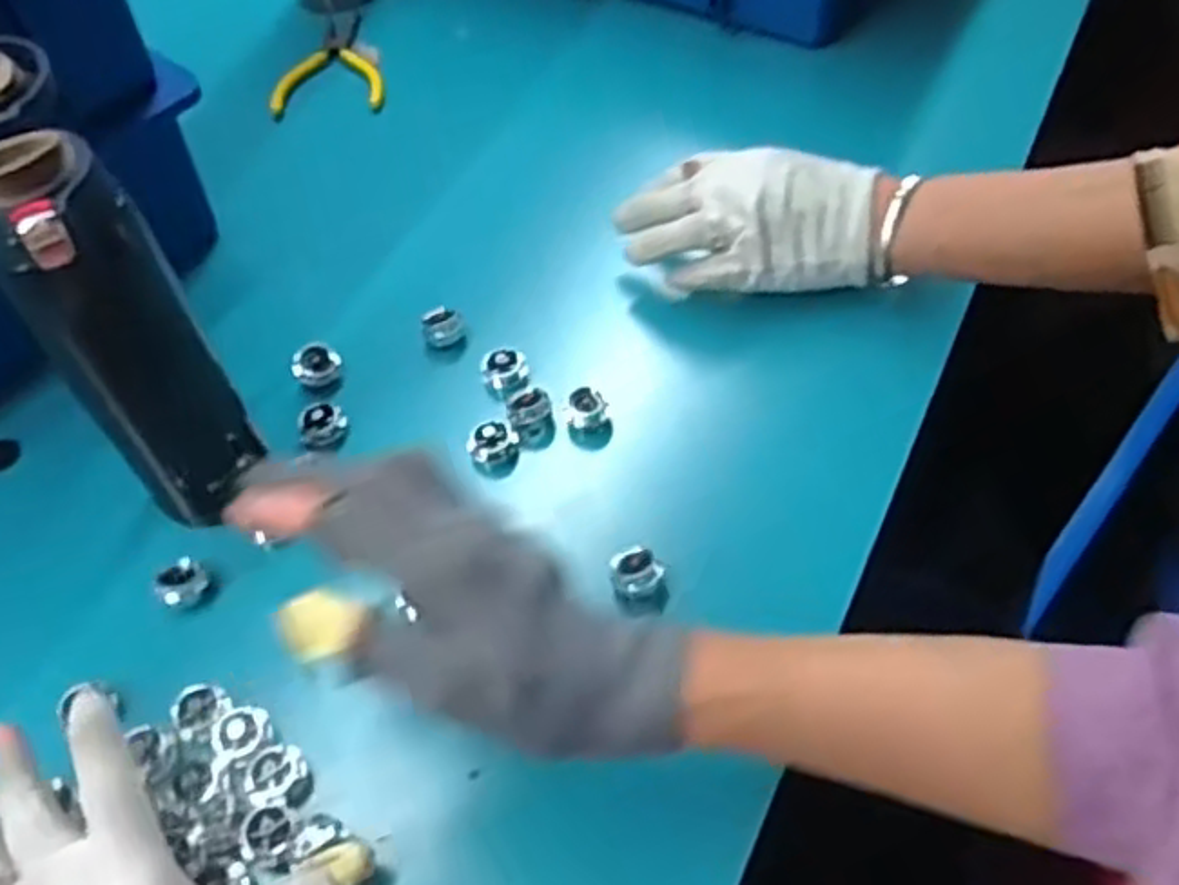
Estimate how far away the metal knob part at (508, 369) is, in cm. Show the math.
Edges: (504, 347), (504, 398)
True size ≈ 2.9 cm
Size in pixels = 398 - 347 = 51 px
Focal length ≈ 1040 px
Distance from the camera = focal length * true size / size in pixels = 1040 * 2.9 / 51 = 59.1 cm
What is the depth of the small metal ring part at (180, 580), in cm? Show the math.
Edges: (161, 601), (206, 569)
True size ≈ 2.8 cm
Size in pixels = sqrt((206 - 161)^2 + (601 - 569)^2) = 55 px
Distance from the camera = focal length * true size / size in pixels = 1040 * 2.8 / 55 = 52.9 cm
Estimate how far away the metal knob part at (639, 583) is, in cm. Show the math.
Edges: (638, 545), (638, 614)
True size ≈ 3.3 cm
Size in pixels = 614 - 545 = 69 px
Distance from the camera = focal length * true size / size in pixels = 1040 * 3.3 / 69 = 49.7 cm
